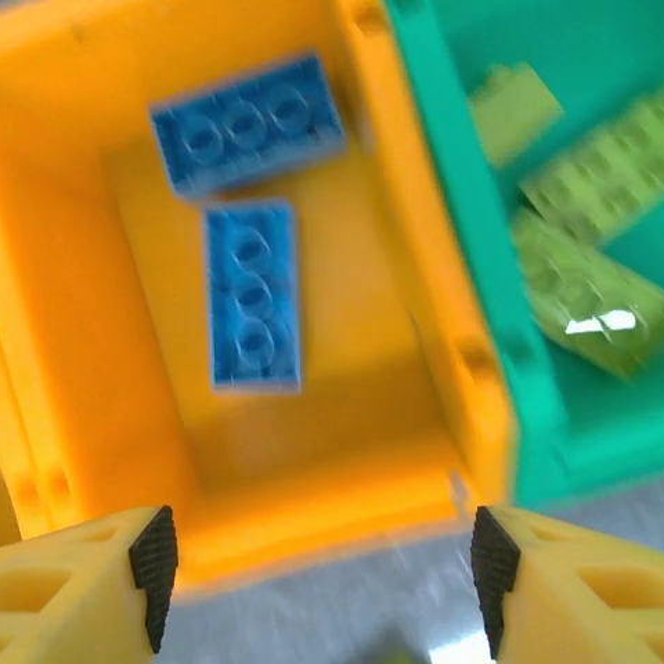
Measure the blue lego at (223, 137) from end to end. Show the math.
Real size ~ 6.2 cm
Edge pixels: (164, 158), (333, 101)
Apparent size = sqrt((333 - 164)**2 + (158 - 101)**2) = 178 px
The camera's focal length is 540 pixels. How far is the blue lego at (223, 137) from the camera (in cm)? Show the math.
Depth = focal length * real size / apparent size = 540 * 6.2 / 178 = 18.8 cm
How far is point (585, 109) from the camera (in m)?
0.20
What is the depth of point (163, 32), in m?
0.15
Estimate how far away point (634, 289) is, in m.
0.18
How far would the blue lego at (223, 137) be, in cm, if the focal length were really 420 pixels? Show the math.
Depth = focal length * real size / apparent size = 420 * 6.2 / 178 = 14.6 cm
